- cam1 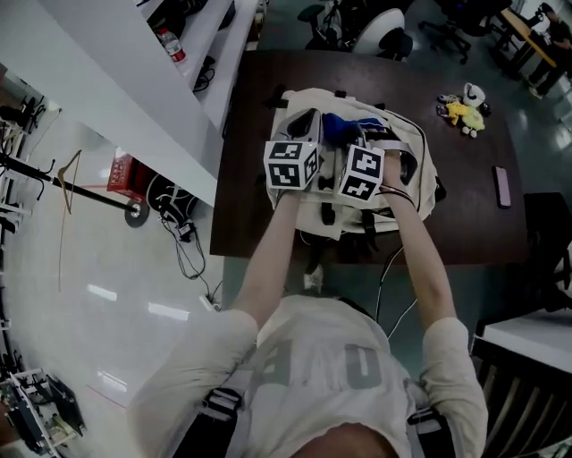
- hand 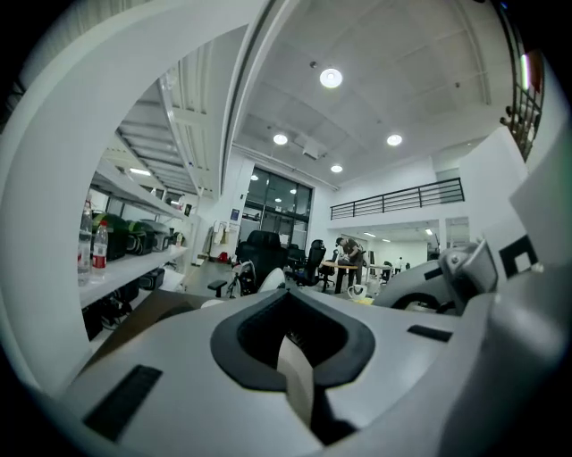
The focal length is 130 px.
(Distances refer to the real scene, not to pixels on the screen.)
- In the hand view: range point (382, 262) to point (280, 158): 7.4 m
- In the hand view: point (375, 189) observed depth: 5.3 m
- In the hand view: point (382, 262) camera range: 6.1 m
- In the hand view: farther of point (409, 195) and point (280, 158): point (280, 158)
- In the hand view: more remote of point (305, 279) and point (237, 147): point (237, 147)
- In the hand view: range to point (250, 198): 5.7 m
